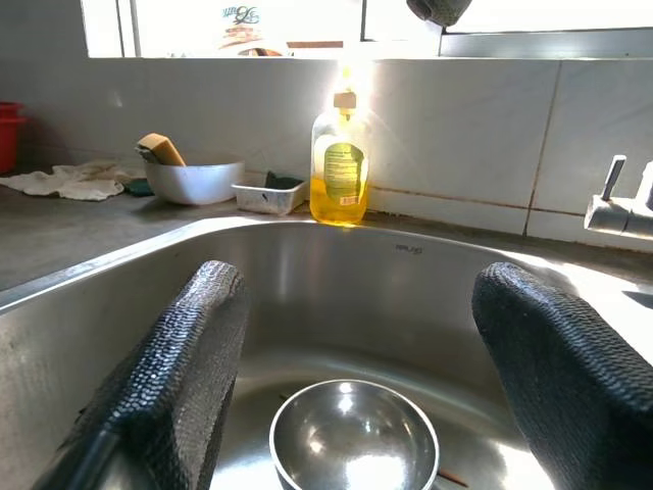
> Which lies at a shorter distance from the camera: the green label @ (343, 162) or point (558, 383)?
Point (558, 383).
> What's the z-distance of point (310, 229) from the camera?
48.5 cm.
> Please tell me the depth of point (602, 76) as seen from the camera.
39.7 cm.
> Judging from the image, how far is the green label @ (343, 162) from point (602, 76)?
26.5 cm.
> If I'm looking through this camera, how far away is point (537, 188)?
44.6 cm.
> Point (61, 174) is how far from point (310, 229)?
46.2 cm.
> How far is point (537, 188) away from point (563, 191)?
2.6 cm.
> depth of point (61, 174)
66.7 cm.
